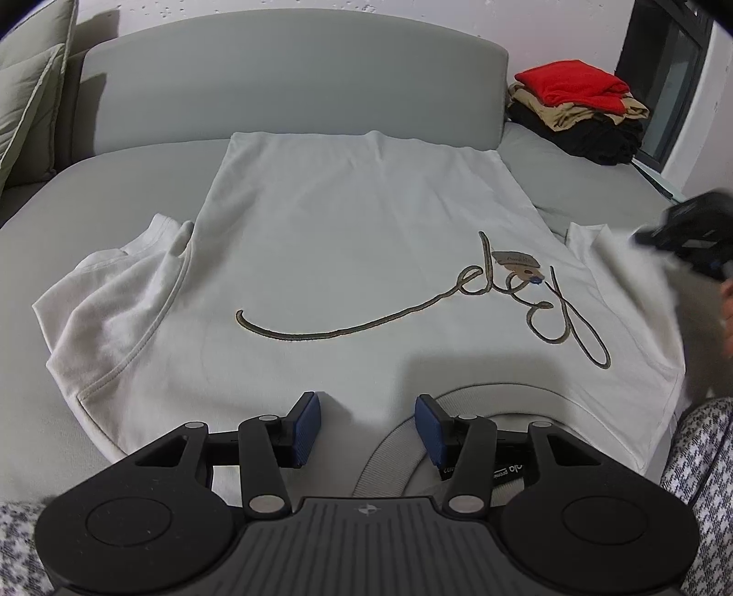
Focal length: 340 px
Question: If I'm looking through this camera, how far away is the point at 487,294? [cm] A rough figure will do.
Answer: 25 centimetres

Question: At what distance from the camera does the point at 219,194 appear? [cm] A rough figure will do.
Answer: 31 centimetres

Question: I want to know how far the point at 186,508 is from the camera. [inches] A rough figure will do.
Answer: 2 inches

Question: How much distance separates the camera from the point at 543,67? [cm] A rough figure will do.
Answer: 47 centimetres

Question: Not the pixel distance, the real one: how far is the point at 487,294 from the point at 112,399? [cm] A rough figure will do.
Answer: 26 centimetres

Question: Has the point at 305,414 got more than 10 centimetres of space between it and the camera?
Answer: Yes

